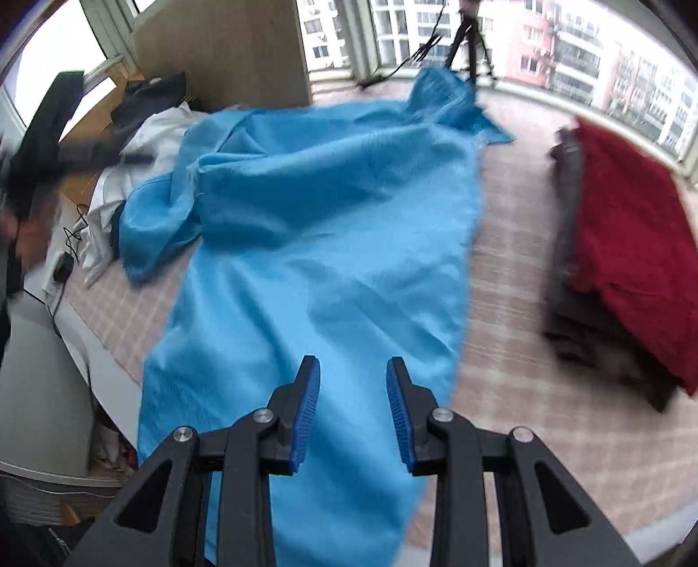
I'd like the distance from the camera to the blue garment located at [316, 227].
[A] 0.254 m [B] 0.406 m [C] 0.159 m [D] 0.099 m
[A] 0.254 m
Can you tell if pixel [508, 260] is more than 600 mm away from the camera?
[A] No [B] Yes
[A] No
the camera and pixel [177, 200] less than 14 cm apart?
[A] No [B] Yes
[A] No
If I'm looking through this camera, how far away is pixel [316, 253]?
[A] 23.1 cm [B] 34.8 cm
[A] 23.1 cm
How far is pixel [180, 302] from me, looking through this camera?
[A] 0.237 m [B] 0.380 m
[A] 0.237 m
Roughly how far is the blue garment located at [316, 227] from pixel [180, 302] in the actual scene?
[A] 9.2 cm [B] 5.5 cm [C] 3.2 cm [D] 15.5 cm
[D] 15.5 cm
